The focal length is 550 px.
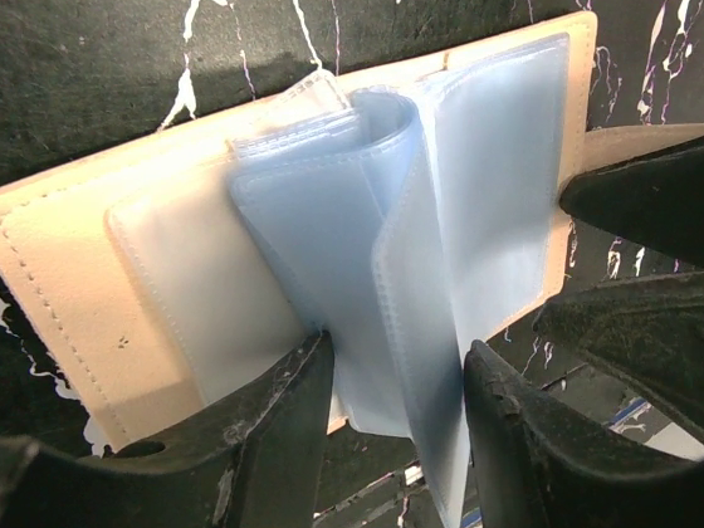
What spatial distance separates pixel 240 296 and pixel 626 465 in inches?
3.56

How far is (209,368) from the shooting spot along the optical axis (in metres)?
0.133

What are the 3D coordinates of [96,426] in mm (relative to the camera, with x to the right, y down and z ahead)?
(-58, 38, 129)

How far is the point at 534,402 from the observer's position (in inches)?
3.61

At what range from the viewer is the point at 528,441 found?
74 millimetres

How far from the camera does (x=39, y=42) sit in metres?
0.093

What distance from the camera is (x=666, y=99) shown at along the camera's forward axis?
0.199m

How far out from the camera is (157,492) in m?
0.047

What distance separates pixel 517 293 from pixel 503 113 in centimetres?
7.0

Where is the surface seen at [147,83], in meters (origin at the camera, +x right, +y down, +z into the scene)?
(-0.037, -0.033, 0.104)

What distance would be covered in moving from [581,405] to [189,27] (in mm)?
267

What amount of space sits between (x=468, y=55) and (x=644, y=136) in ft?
0.277

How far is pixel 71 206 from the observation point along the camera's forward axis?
0.104 m

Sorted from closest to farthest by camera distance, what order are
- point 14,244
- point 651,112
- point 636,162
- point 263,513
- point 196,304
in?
point 263,513 → point 14,244 → point 196,304 → point 636,162 → point 651,112

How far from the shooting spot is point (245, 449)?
0.073 meters

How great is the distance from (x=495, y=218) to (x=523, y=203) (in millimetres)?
14

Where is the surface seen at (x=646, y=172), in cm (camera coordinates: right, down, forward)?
(9.1, -2.8, 16.0)

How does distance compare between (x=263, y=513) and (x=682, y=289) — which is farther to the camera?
(x=682, y=289)

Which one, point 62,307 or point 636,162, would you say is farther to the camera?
point 636,162

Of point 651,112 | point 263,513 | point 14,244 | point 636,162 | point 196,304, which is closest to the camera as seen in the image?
point 263,513

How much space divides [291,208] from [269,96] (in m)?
0.024

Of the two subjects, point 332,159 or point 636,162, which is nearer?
point 332,159

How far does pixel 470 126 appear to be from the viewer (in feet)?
0.458
